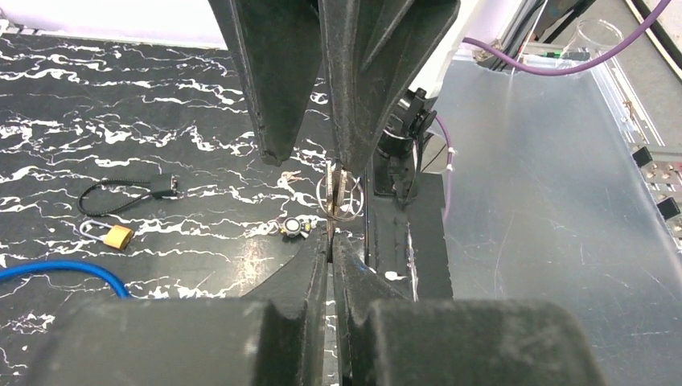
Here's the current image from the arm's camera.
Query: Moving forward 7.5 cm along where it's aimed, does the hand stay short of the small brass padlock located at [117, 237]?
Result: yes
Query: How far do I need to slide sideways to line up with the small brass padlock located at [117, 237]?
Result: left by 0.297 m
